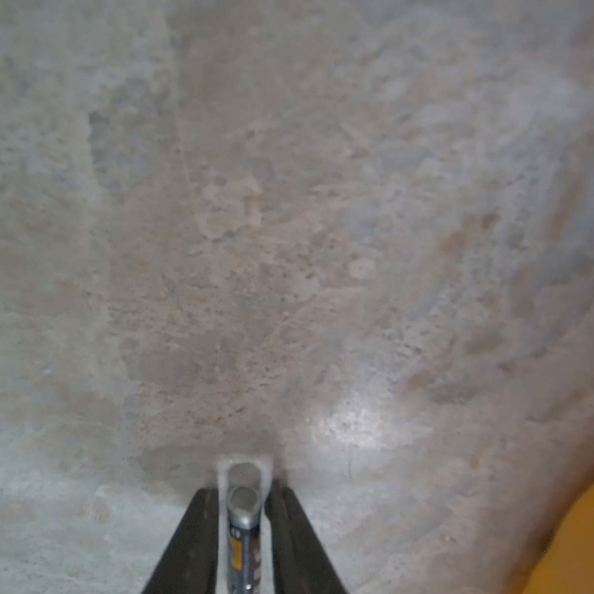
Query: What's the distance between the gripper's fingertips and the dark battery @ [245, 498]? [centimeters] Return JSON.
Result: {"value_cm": 0.7}
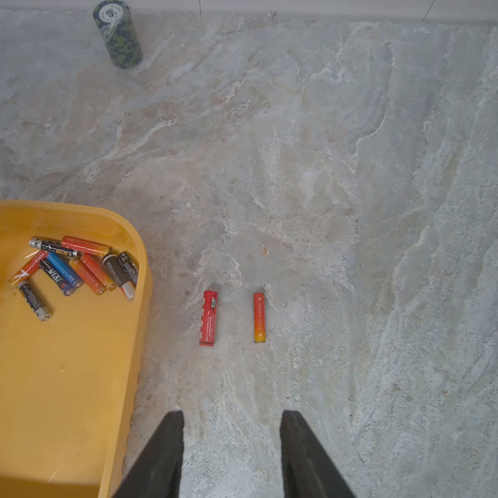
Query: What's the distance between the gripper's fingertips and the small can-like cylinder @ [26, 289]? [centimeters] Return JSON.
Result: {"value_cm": 27.1}
